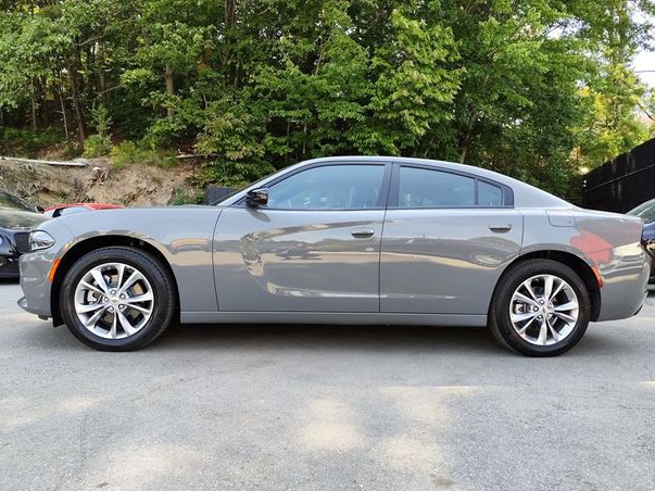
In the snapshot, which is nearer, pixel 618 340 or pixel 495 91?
pixel 618 340

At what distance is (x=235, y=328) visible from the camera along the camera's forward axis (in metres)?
5.04

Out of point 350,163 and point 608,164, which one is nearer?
point 350,163

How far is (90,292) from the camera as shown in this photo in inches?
168

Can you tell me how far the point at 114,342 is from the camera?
13.9 feet

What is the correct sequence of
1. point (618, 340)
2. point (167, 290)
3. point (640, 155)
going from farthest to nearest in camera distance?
point (640, 155)
point (618, 340)
point (167, 290)

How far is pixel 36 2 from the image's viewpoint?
69.4 feet

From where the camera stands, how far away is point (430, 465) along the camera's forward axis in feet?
8.14

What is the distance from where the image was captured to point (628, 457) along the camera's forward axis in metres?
2.59

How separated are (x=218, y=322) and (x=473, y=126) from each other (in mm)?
21389

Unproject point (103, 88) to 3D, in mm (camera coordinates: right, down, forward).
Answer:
(-8873, -6221, 22232)

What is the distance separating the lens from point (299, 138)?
1938 cm

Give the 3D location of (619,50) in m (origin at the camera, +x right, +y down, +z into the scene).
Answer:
(15.80, -10.54, 30.55)

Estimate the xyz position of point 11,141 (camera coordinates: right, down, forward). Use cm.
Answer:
(-1232, -404, 2181)

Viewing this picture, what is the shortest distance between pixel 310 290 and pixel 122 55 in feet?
64.4

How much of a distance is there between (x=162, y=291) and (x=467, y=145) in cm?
2180

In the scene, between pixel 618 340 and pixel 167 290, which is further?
pixel 618 340

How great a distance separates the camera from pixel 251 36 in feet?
65.7

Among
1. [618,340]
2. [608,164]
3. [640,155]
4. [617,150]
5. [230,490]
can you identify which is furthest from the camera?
[617,150]

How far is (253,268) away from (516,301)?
2.02m

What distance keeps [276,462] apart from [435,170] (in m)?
2.82

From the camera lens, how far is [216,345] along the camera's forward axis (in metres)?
4.48

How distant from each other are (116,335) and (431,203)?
8.67 feet
